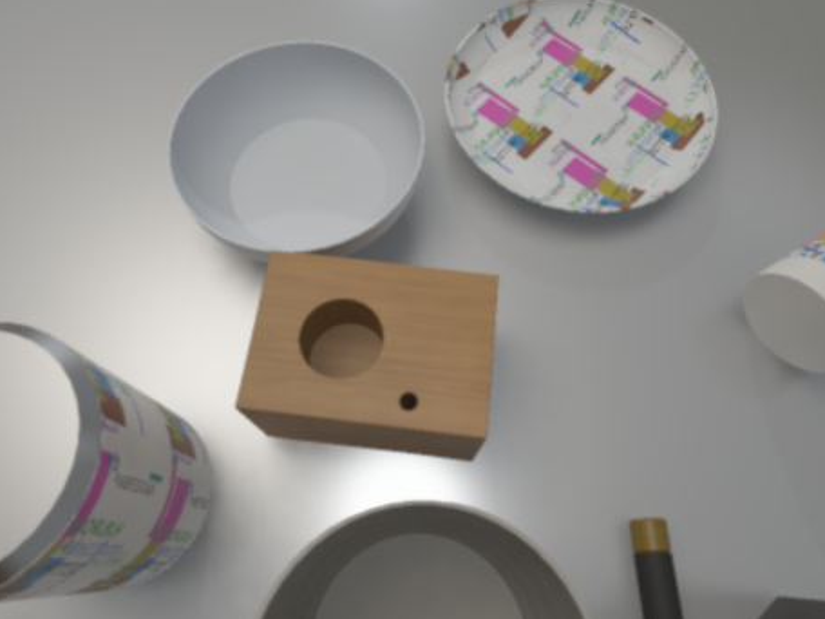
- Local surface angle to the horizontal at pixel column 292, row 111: 38 degrees
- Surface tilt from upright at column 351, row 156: 90 degrees
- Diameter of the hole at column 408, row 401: 7 millimetres
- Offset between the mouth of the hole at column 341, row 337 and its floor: 28 millimetres
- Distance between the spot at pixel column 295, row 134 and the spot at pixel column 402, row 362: 158 millimetres
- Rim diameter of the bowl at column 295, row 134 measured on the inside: 114 millimetres
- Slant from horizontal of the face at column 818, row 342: 90 degrees
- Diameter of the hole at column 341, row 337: 31 millimetres
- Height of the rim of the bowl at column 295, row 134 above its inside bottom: 35 millimetres
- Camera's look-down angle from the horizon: 68 degrees
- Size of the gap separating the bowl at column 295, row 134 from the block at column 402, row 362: 6 millimetres
